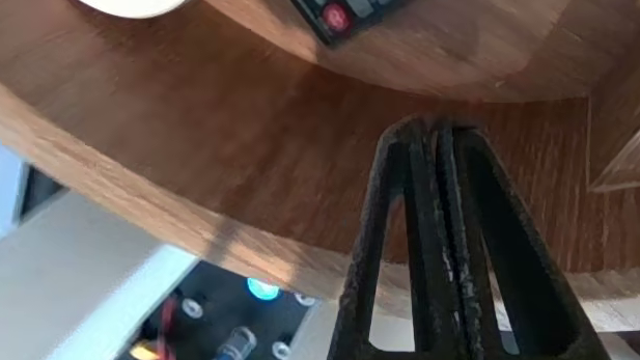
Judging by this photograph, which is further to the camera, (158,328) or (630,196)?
(158,328)

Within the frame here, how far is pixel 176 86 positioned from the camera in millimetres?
240

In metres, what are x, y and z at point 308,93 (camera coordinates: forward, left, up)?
(0.264, 0.004, 0.034)

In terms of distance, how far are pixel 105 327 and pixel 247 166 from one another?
81mm

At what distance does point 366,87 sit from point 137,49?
0.091 m

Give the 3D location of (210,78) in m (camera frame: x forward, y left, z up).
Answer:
(0.251, 0.041, 0.038)

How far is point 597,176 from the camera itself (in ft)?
0.647

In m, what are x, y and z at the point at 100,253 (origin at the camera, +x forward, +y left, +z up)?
(0.263, 0.084, -0.028)

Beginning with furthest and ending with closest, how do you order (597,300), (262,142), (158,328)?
(158,328)
(262,142)
(597,300)

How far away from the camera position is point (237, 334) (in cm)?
37.8

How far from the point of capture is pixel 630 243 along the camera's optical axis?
0.175 meters

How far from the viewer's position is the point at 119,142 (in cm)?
21.2

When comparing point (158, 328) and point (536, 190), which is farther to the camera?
point (158, 328)

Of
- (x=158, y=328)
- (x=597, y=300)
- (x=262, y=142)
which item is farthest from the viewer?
(x=158, y=328)

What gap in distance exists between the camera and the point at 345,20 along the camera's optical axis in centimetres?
24.6

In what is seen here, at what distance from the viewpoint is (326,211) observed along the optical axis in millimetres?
214

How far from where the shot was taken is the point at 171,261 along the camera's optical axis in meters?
0.289

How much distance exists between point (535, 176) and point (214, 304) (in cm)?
22.3

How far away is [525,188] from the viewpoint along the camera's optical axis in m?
0.211

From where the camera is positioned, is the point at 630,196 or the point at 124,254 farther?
the point at 124,254

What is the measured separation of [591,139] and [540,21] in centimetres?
4.8

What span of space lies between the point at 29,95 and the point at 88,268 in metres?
0.076

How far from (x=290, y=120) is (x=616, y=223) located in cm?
12.0
